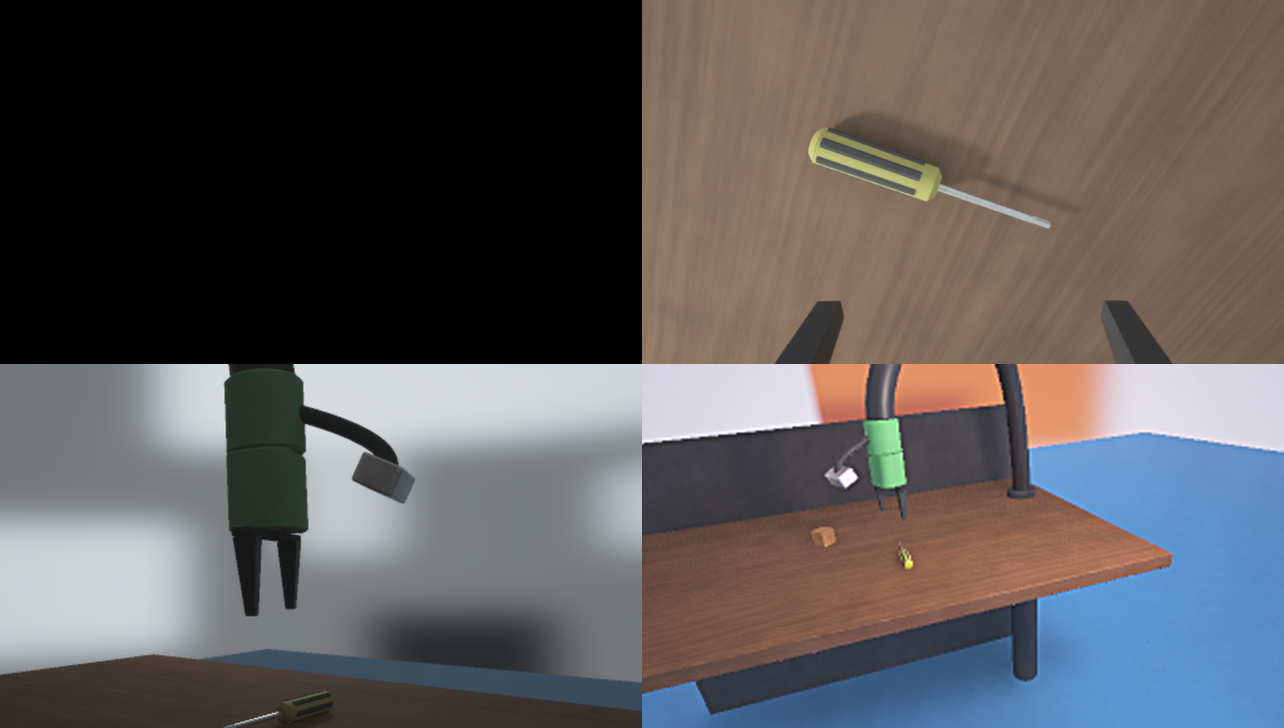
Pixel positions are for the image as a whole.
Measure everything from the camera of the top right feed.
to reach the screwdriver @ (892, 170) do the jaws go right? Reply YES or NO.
NO.
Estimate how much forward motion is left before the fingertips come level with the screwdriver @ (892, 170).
It's 0.076 meters.
